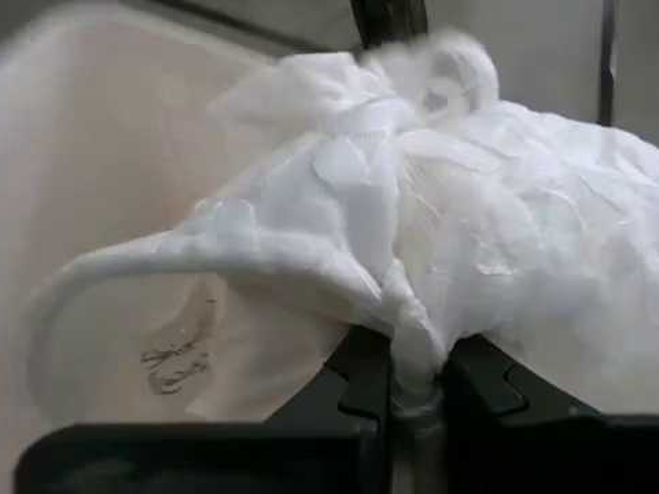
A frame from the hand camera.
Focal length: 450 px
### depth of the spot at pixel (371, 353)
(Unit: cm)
Roughly 7.8 centimeters.

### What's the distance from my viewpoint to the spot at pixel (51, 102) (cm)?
Somewhere near 21.5 centimeters.

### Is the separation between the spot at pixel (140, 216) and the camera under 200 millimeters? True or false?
False.

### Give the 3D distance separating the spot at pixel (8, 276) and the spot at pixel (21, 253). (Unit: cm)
It comes to 1.2 centimeters.

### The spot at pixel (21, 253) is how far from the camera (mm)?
Looks like 231 millimeters.

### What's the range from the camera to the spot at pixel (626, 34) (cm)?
Somewhere near 218.2 centimeters.

